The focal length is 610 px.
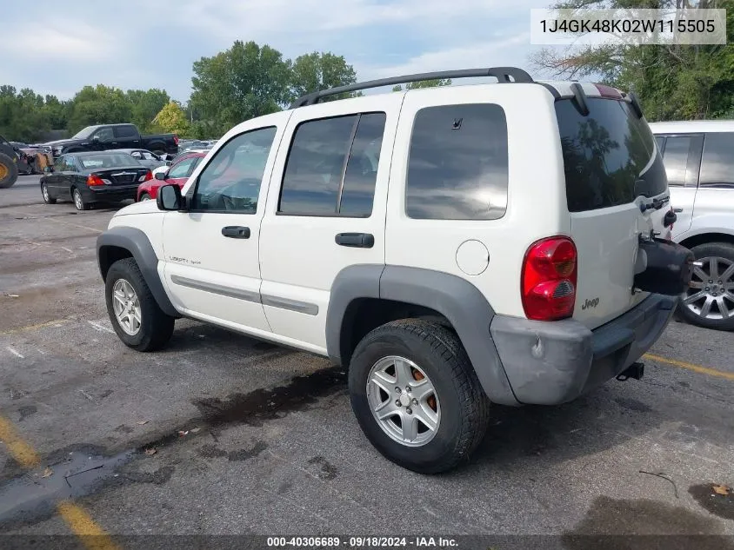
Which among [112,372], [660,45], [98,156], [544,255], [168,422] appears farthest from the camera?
[660,45]

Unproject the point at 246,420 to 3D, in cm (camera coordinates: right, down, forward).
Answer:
(-77, 93, 391)

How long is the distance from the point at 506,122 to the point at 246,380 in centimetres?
276

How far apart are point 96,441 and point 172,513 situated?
101 cm

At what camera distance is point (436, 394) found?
3.04 m

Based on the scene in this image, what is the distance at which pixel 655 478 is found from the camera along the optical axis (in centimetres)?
319

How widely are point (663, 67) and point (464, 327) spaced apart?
942 inches

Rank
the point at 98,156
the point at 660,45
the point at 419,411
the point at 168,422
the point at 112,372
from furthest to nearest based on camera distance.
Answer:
1. the point at 660,45
2. the point at 98,156
3. the point at 112,372
4. the point at 168,422
5. the point at 419,411

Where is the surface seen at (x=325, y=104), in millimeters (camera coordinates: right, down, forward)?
(-252, -1040, 3736)

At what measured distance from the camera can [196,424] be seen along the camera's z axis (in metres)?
3.89

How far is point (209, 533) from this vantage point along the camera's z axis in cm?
281

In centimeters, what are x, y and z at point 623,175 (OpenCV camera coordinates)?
(135, -52, 322)

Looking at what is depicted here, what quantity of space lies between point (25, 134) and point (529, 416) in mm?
85905

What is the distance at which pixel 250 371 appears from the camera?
15.6ft

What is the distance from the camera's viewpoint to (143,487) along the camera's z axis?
318cm

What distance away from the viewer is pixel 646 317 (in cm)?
335

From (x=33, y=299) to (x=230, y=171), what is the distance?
438 cm

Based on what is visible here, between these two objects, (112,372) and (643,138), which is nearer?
(643,138)

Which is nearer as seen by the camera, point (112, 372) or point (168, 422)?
point (168, 422)

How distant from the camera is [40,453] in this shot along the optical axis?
11.7 feet

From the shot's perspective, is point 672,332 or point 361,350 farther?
point 672,332

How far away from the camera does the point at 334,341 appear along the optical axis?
354 cm

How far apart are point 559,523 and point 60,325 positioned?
524 cm
